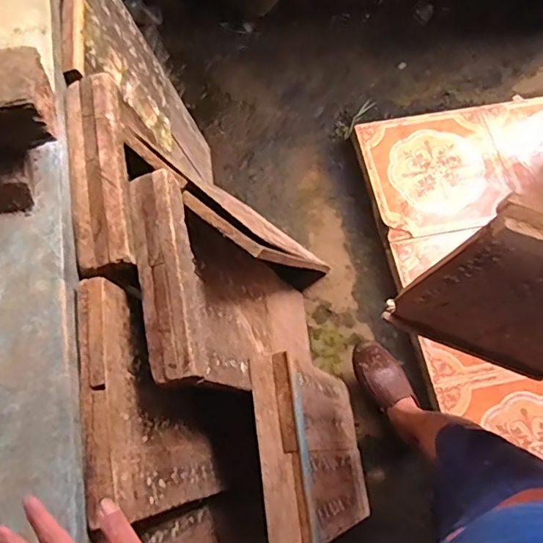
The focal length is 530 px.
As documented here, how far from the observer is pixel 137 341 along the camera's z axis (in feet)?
2.414

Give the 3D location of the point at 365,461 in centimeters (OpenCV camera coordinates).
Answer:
(23.3, 47.1, 131.2)

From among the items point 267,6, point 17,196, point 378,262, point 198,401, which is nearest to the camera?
point 17,196

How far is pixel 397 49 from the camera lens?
1.790m

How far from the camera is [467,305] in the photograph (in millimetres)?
876

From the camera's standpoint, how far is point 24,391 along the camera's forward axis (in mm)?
594

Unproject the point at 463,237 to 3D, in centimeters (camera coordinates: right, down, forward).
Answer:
(53.9, -9.7, 148.5)

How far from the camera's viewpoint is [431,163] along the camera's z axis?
157.3 centimetres

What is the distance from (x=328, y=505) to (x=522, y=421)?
24.31 inches

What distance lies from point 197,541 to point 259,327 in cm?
39.3

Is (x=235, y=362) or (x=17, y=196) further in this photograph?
(x=235, y=362)

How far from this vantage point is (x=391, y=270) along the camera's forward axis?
147.1cm

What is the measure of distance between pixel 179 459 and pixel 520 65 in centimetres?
169.8

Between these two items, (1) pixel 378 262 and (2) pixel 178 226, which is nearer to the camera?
(2) pixel 178 226

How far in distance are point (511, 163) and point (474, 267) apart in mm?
1004

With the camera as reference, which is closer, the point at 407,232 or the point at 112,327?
the point at 112,327

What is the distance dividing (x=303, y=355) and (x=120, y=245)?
2.315 ft

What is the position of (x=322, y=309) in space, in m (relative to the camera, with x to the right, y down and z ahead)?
(0.142, 0.106, 1.461)

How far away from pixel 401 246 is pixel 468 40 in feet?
2.777

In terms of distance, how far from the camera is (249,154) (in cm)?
143.0

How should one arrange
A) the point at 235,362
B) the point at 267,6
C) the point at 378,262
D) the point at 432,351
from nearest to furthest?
the point at 235,362 → the point at 432,351 → the point at 378,262 → the point at 267,6

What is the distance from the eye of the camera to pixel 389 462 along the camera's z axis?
1.312m

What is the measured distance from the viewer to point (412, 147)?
1.572 metres
